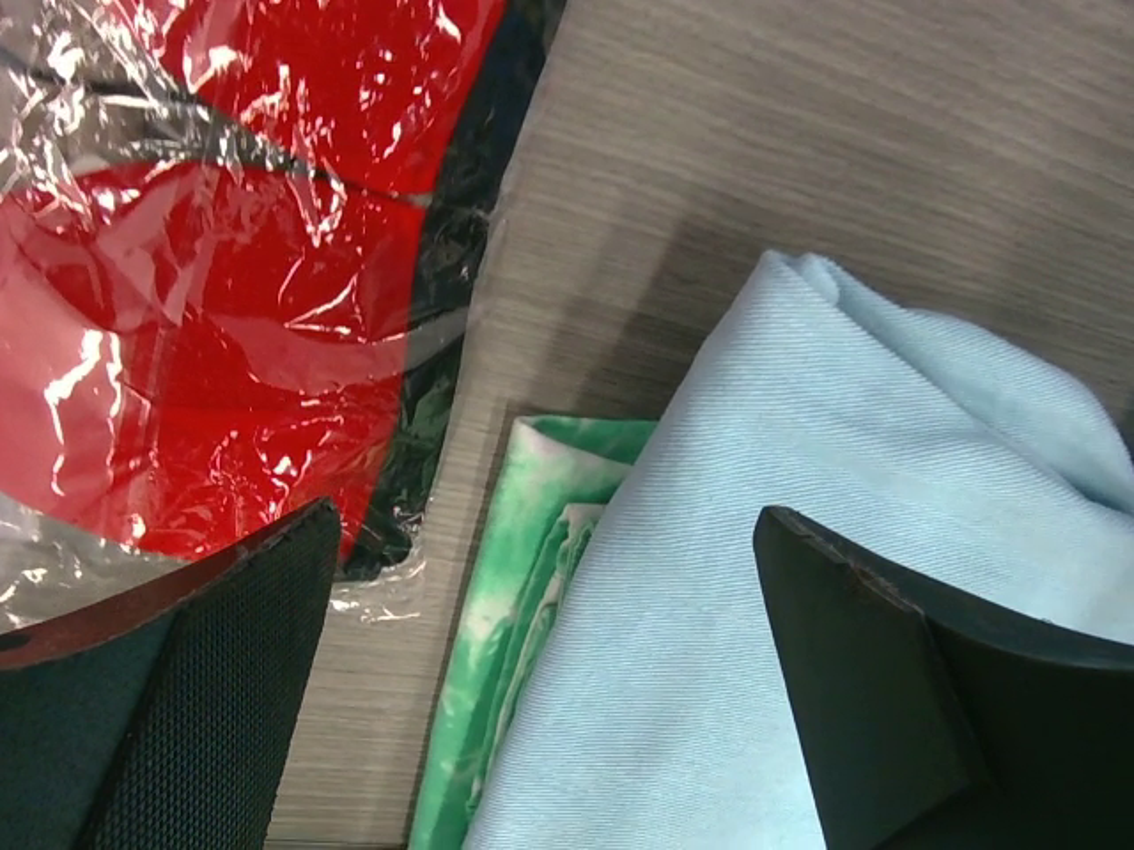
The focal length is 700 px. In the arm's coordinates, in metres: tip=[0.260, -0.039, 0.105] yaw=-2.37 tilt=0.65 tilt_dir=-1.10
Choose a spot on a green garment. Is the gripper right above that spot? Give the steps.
Green garment: pixel (564, 464)
Spot straight below the gripper: (496, 413)
Offset right in the image ≈ 0.021 m
Offset up in the image ≈ -0.015 m
Image right, in the arm's axes = (cos(yaw), sin(yaw)) = (cos(-2.37), sin(-2.37)) = (-0.717, -0.697)
Image up, in the arm's axes = (-sin(yaw), cos(yaw)) = (0.697, -0.717)
Move = offset right · image right + offset up · image up = 0.021 · (-0.717, -0.697) + (-0.015) · (0.697, -0.717) = (-0.026, -0.004) m
Goal = tip + move = (0.260, -0.039) + (-0.026, -0.004) = (0.234, -0.043) m
Distance to move = √((-0.026)² + (-0.004)²) = 0.026 m
Lined up (within 0.02 m)? 0.026 ≥ 0.02, so no
